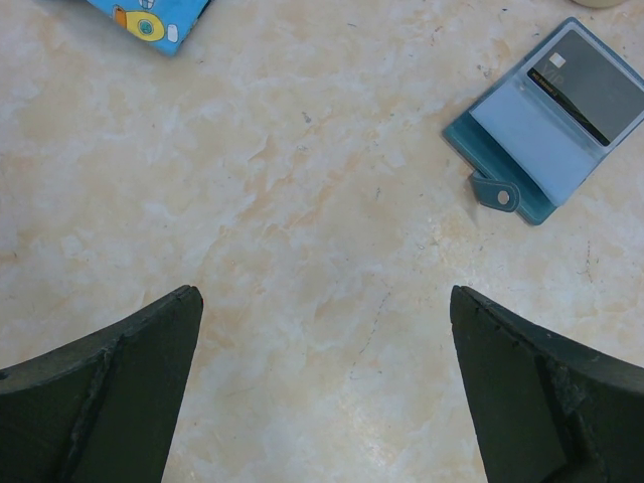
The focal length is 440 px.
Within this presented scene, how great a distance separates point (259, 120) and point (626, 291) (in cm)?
31.4

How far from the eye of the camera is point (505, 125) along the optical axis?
325 millimetres

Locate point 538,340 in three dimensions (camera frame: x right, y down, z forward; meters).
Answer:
(0.048, 0.022, 0.095)

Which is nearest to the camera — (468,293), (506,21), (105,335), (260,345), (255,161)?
(105,335)

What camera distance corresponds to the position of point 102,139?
1.094ft

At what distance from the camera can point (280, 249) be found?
1.066 feet

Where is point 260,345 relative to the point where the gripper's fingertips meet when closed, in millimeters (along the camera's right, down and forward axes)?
(-45, 55, 163)

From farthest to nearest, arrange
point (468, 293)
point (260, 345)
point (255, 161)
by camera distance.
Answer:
point (255, 161) → point (260, 345) → point (468, 293)

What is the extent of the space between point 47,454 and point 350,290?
0.859ft

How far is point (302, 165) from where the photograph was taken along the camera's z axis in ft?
1.104

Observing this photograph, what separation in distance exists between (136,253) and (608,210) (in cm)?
36.6

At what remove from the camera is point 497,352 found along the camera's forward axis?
4.25 inches

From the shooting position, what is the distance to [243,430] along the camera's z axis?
302 millimetres

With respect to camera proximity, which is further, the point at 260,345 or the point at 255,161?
the point at 255,161

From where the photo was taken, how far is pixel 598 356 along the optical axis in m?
0.087

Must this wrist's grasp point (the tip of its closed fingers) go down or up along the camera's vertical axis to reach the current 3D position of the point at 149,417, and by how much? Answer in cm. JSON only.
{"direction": "down", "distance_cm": 2.4}

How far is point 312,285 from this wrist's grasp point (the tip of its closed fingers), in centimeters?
17.3

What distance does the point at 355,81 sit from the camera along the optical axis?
0.350 meters

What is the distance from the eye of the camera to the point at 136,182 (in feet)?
1.079

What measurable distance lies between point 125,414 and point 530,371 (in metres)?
0.087

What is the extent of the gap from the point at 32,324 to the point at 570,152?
0.420m

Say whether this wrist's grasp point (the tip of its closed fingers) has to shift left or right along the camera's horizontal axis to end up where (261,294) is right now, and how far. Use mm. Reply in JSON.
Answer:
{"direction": "left", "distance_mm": 45}

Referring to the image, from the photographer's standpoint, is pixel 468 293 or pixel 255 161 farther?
pixel 255 161

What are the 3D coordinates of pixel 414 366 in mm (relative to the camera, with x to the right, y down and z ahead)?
(67, 91, 314)

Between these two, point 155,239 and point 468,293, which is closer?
point 468,293

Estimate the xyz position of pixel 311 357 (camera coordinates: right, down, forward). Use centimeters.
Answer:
(-0.8, 8.3, 31.2)

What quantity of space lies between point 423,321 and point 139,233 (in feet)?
0.721
